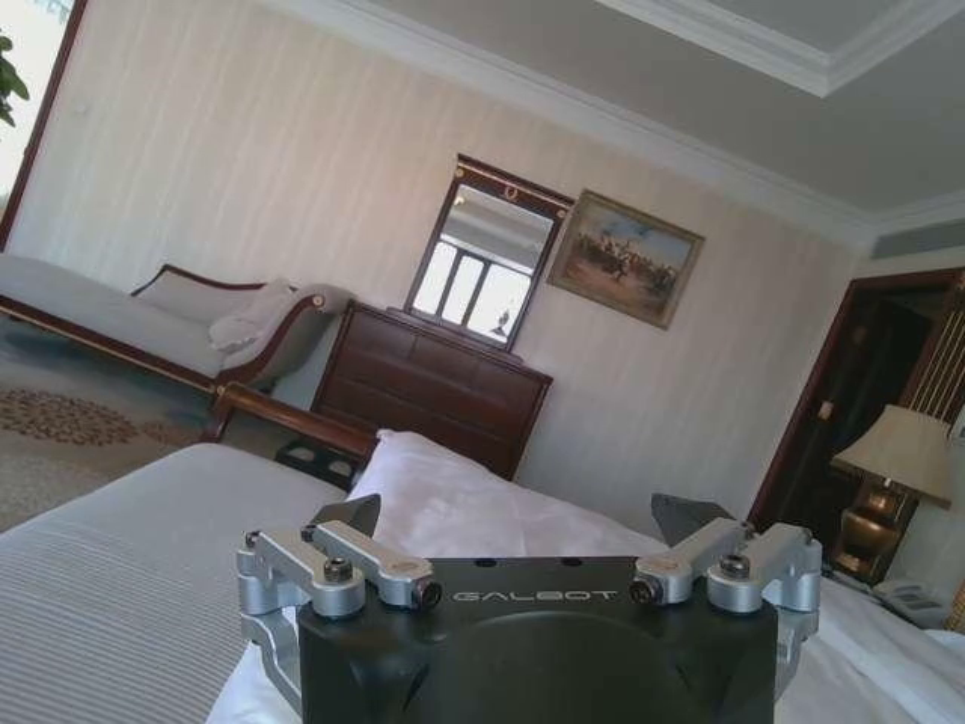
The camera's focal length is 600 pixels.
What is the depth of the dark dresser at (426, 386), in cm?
318.2
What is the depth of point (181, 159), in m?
3.491
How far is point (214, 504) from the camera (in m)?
1.231
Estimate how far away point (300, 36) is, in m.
3.456
